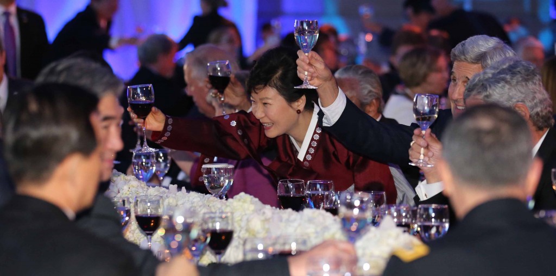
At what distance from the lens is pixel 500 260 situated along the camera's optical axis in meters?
2.93

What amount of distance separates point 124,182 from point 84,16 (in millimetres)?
6881

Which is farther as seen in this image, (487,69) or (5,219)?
(487,69)

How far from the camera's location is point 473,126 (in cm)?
308

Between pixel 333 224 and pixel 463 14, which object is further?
pixel 463 14

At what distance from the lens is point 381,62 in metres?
19.5

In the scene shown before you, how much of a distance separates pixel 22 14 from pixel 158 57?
1.25m

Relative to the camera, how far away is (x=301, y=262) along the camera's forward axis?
355 centimetres

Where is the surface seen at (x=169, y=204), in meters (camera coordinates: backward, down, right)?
(-4.95, 0.24, -0.39)

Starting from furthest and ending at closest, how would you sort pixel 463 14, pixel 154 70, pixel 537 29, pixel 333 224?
pixel 537 29 > pixel 463 14 > pixel 154 70 > pixel 333 224

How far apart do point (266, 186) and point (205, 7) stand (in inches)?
312

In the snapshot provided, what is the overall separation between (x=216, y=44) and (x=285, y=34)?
563 cm

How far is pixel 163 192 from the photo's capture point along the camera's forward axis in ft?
18.2

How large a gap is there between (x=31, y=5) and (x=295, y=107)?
29.7ft

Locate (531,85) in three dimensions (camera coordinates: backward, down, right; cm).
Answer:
(-535, -20, 99)

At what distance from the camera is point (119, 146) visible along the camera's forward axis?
370 cm

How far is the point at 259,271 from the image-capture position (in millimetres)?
3565

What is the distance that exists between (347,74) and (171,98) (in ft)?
10.1

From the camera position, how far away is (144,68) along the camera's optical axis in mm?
11502

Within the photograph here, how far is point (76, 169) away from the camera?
3100 mm

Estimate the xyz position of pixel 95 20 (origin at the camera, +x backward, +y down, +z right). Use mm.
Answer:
(-12511, -1060, -1659)

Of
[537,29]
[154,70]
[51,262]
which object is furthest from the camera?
[537,29]

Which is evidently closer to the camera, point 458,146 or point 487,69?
point 458,146
